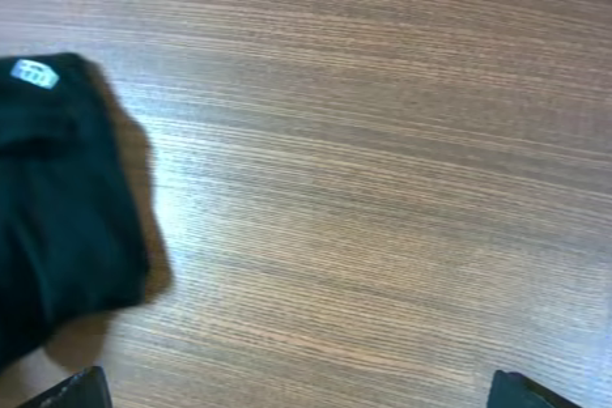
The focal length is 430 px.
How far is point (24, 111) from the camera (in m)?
0.29
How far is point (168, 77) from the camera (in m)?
0.32
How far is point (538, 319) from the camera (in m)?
0.28
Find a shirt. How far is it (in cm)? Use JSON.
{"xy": [13, 196], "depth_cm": 27.7}
